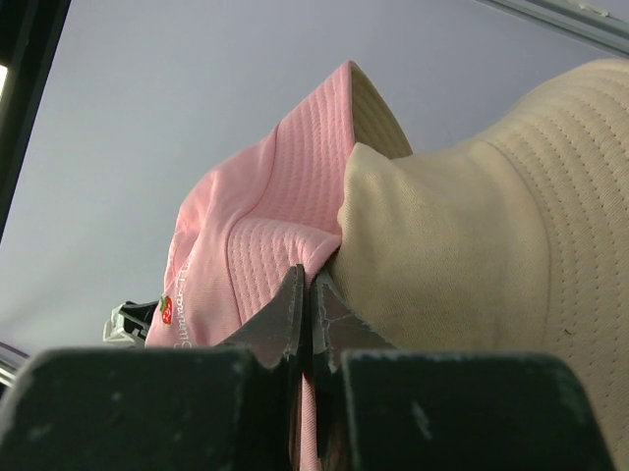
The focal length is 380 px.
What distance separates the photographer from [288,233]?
0.489 ft

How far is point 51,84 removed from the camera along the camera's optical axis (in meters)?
0.72

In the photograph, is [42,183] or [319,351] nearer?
[319,351]

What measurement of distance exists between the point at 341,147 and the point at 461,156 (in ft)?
0.18

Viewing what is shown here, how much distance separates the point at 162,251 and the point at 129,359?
74.4cm

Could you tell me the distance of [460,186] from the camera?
164 millimetres

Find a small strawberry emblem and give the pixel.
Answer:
[165,307]

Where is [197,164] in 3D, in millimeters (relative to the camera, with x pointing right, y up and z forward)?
(-213, 132, 696)

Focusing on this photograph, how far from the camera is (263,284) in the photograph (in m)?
0.15

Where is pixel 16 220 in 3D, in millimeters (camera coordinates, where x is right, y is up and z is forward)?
(-602, 33, 766)

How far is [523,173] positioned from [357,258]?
0.274 ft

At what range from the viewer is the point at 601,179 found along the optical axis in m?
0.15

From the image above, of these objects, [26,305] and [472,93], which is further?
[26,305]

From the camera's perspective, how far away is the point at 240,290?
152 mm

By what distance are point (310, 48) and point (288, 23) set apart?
0.06 meters

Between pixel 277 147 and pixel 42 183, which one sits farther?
pixel 42 183

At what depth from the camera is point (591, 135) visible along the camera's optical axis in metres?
0.15

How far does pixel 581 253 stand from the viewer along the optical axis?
146mm

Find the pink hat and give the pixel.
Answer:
[260,211]
